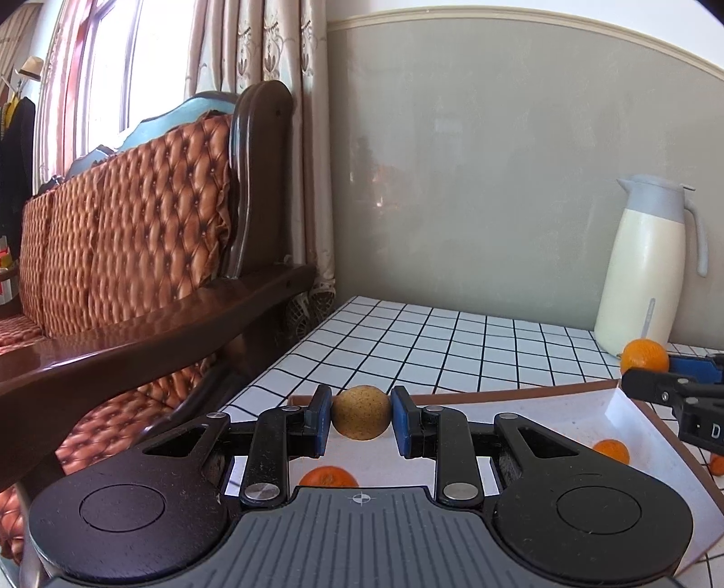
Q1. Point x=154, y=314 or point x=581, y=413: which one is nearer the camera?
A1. point x=581, y=413

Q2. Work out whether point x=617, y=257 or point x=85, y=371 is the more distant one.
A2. point x=617, y=257

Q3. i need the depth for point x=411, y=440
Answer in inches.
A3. approximately 4 inches

